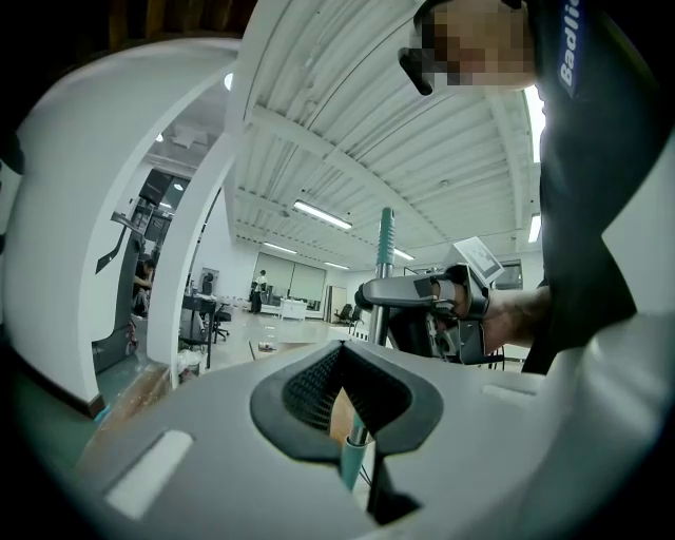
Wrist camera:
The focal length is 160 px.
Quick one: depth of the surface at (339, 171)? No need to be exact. 212 centimetres
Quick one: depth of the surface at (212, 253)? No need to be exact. 515 centimetres
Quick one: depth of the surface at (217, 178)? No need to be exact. 121 centimetres
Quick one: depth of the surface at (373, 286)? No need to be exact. 17 centimetres
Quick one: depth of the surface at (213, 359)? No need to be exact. 168 centimetres
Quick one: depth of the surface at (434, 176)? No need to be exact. 185 centimetres
